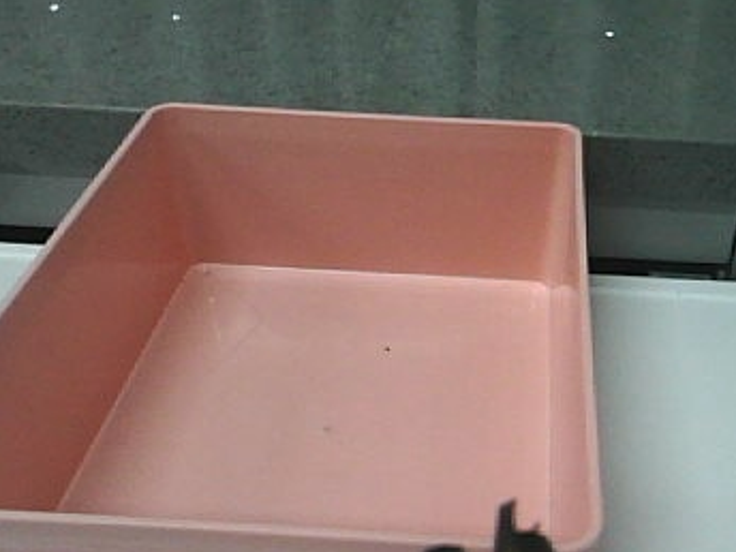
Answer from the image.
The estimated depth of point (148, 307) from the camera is 0.584 m.
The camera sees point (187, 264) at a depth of 0.642 m.
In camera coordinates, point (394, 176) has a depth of 0.600 m.
